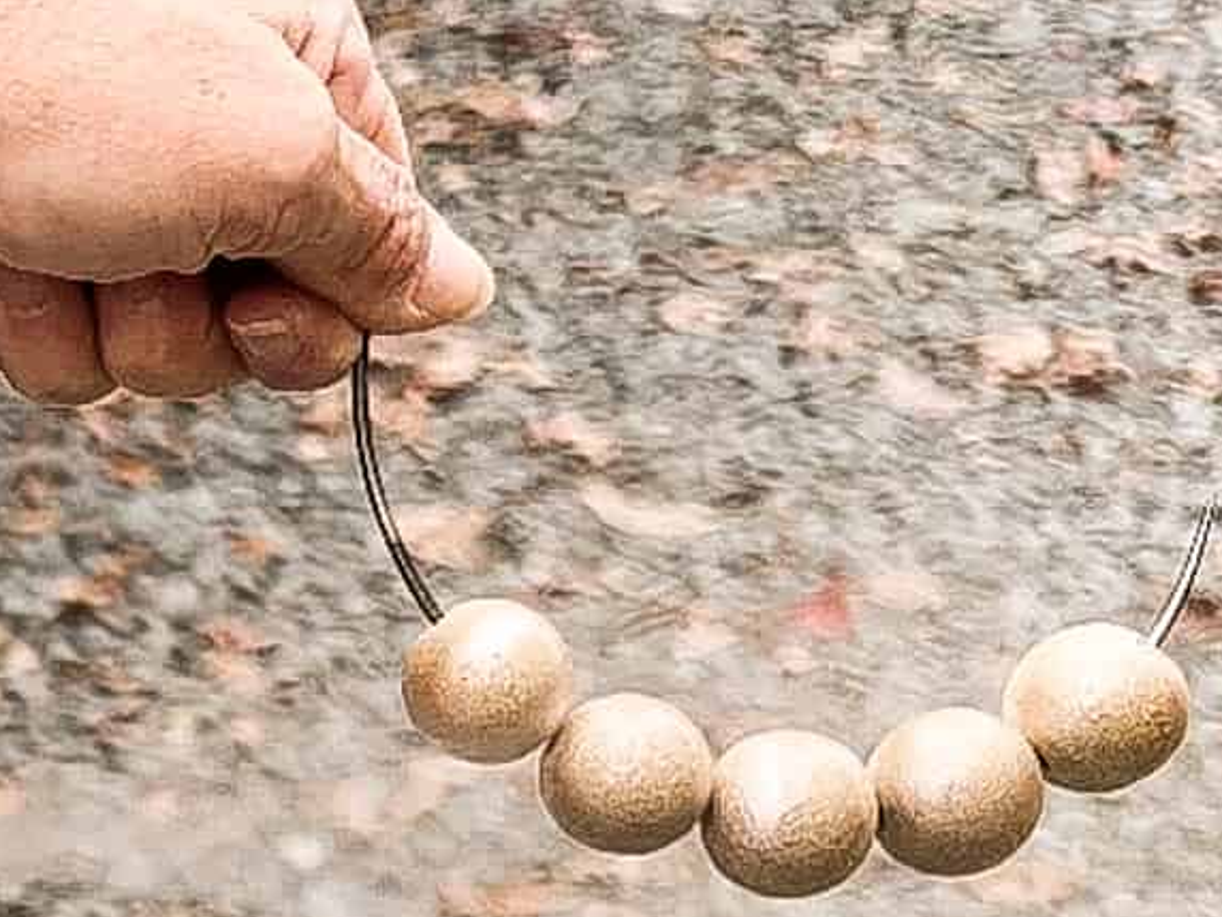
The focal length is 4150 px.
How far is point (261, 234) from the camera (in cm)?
64.1
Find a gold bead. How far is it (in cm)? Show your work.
Pixel: (956, 791)
Opposite edges: (874, 787), (1043, 796)
Apparent span = √((1043 - 874)² + (796 - 787)²) = 169 px
Real span ≈ 2.6 cm
Depth = focal length × real span / apparent span = 4150 × 2.6 / 169 = 63.8 cm
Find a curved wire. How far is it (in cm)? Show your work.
Pixel: (432, 605)
Opposite edges: (355, 464), (1195, 580)
Apparent span = √((1195 - 355)² + (580 - 464)²) = 848 px
Real span ≈ 14.0 cm
Depth = focal length × real span / apparent span = 4150 × 14.0 / 848 = 68.5 cm
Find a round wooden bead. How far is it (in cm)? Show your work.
Pixel: (627, 774)
Opposite edges: (541, 787), (710, 762)
Apparent span = √((710 - 541)² + (787 - 762)²) = 171 px
Real span ≈ 2.7 cm
Depth = focal length × real span / apparent span = 4150 × 2.7 / 171 = 65.5 cm
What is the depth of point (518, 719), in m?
0.65
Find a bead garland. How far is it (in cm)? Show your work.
Pixel: (787, 776)
Opposite edges: (402, 693), (1152, 770)
Apparent span = √((1152 - 402)² + (770 - 693)²) = 754 px
Real span ≈ 11.8 cm
Depth = focal length × real span / apparent span = 4150 × 11.8 / 754 = 64.9 cm
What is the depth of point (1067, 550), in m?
0.91
